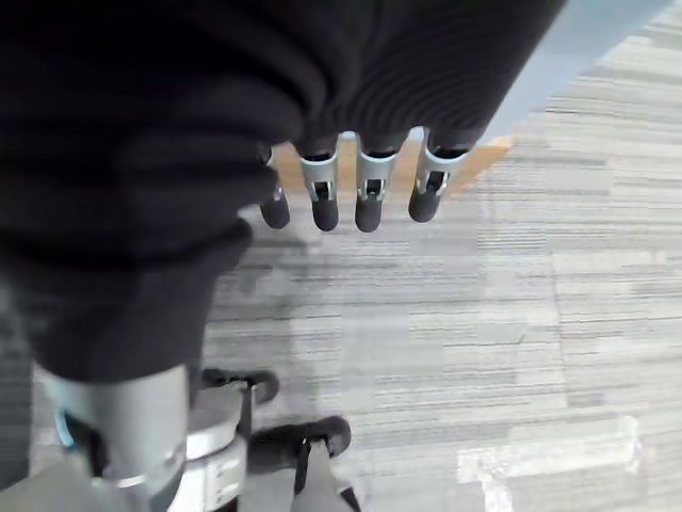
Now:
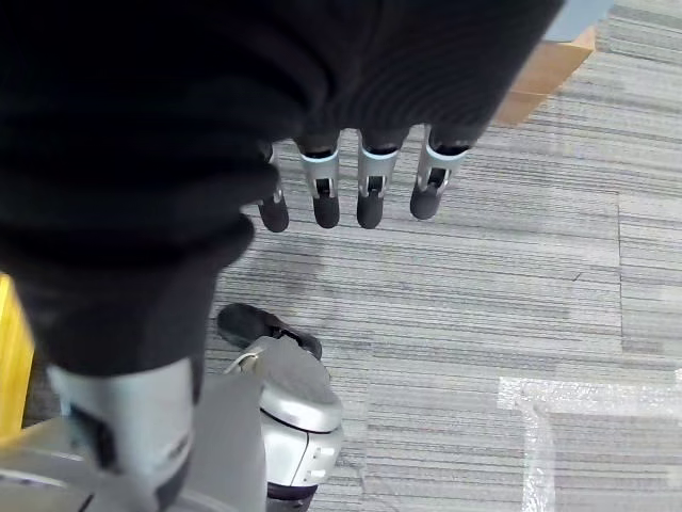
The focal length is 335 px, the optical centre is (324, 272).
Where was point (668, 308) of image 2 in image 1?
[606, 359]
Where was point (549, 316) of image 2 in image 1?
[498, 382]
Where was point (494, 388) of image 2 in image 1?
[454, 464]
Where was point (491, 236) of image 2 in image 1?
[436, 310]
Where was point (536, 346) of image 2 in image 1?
[488, 414]
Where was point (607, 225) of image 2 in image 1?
[545, 285]
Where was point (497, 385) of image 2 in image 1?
[456, 460]
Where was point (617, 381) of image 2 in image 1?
[566, 437]
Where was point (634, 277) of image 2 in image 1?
[573, 333]
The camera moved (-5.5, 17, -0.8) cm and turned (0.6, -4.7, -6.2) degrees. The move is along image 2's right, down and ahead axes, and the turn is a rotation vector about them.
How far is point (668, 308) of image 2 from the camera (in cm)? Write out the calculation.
In image 1: (606, 359)
Lens distortion: small
Corrected for the turn = (606, 359) rotated by (-0.6, 4.7, 6.2) degrees = (645, 404)
Parallax in y = 404 - 308 = 96 px
Pixels from centre = 404 - 272 = 132 px
Depth = (focal length * move down - pixels from centre * move ahead) / parallax = (335 * 17 - 132 * (-0.8)) / 96 = (5695 - (-105.6)) / 96 = 5800.6 / 96 = 60.4 cm
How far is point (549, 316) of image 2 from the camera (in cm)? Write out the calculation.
In image 1: (498, 382)
Lens distortion: small
Corrected for the turn = (498, 382) rotated by (-0.6, 4.7, 6.2) degrees = (521, 412)
Parallax in y = 412 - 316 = 96 px
Pixels from centre = 412 - 272 = 140 px
Depth = (focal length * move down - pixels from centre * move ahead) / parallax = (335 * 17 - 140 * (-0.8)) / 96 = (5695 - (-112)) / 96 = 5807 / 96 = 60.5 cm
